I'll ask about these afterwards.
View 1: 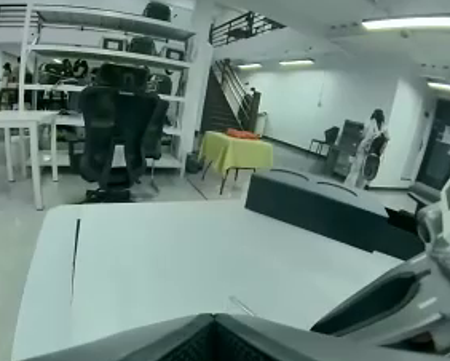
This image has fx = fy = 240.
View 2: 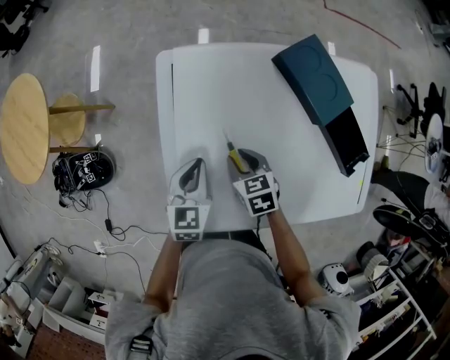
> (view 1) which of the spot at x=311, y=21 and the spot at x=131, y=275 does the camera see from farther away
The spot at x=311, y=21
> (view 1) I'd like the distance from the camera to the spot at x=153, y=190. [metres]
2.55 m
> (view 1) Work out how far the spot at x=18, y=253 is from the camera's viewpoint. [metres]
1.20 m
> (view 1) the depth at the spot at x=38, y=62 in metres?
2.39 m
